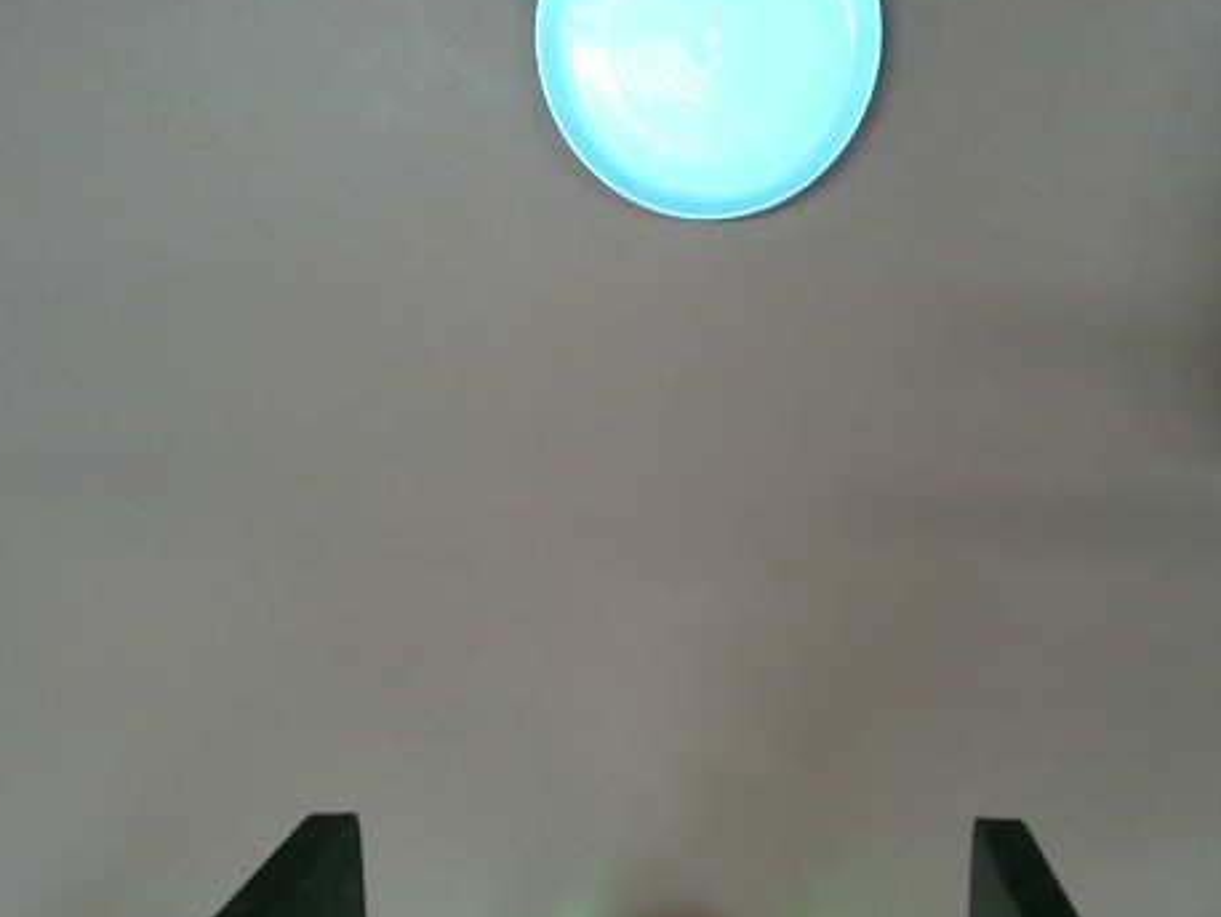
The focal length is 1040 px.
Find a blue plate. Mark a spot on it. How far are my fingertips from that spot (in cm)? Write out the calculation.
Where the fingertips would meet: at (666, 876), depth ≈ 16.4 cm
Blue plate: at (707, 33), depth ≈ 55.9 cm
Ahead = object depth − fingertip depth = 55.9 − 16.4 = 39.5 cm
Right of the fingertips ≈ -0.2 cm
Down from the fingertips ≈ -30.8 cm
Total distance = √(ahead² + right² + down²) = √(39.5² + (-0.2)² + (-30.8)²) = 50.1 cm
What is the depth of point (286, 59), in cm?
58.3
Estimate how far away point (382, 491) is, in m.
0.655
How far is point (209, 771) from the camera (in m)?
0.727
